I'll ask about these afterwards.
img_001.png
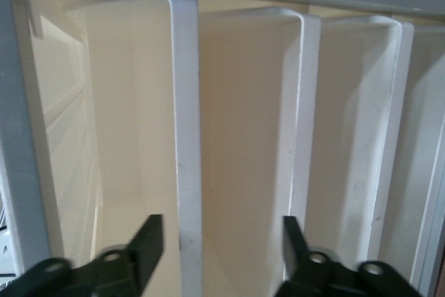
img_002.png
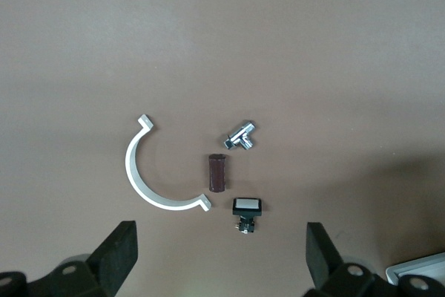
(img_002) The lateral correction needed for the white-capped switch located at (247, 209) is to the right.
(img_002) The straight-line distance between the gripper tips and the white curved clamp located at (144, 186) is 39cm.
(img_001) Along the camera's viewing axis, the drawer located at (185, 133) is 13cm out.
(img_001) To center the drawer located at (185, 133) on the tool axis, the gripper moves 1cm left and 6cm up.
